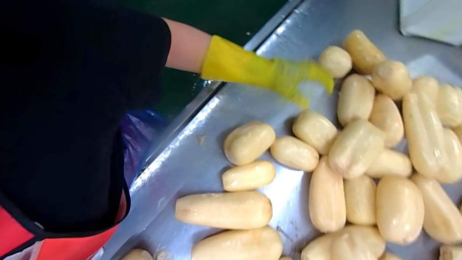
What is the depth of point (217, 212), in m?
0.440
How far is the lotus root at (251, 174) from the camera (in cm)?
50.2
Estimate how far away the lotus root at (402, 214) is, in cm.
45.6
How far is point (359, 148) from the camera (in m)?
0.462
